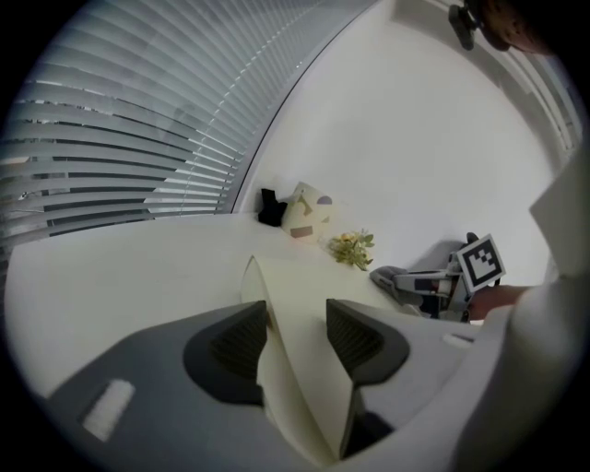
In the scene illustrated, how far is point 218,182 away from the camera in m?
0.343

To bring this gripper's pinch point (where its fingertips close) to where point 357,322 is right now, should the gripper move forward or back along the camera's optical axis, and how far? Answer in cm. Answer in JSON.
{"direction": "back", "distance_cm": 4.8}

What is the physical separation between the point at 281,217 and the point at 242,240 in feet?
0.781

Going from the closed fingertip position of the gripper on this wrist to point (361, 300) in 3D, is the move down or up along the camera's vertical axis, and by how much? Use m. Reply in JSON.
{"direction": "down", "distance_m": 0.021}

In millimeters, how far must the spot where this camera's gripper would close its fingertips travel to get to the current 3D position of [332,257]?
395

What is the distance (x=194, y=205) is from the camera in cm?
30.5

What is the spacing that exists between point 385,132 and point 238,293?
2.562 ft

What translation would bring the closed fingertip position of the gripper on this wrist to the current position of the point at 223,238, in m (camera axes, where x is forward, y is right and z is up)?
(0.161, -0.162, 0.048)

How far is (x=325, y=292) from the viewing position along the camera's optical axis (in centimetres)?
13.0

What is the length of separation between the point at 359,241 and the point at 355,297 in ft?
1.239

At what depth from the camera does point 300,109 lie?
388mm

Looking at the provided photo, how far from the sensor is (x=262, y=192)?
1.500 feet

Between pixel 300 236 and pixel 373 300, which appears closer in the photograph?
pixel 373 300

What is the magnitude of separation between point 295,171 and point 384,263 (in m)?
0.611

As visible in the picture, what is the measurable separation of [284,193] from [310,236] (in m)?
0.283

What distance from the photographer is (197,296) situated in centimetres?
13.5

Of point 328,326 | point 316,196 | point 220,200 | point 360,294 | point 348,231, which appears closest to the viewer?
point 328,326

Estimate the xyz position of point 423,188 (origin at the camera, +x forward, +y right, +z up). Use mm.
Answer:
(477, 565, 211)

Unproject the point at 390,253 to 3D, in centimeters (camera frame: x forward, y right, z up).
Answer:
(57.6, 43.6, -8.6)

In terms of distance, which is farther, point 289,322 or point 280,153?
point 280,153

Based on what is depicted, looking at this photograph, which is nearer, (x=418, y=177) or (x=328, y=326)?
(x=328, y=326)

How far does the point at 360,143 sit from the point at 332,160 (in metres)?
0.154

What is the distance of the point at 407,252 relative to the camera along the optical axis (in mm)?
549

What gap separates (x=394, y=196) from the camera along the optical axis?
20.83 inches

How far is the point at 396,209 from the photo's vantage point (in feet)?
1.755

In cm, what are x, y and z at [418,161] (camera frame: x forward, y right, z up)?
(45.7, 54.3, 32.9)

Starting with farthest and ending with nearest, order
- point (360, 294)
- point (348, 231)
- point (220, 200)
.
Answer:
point (348, 231)
point (220, 200)
point (360, 294)
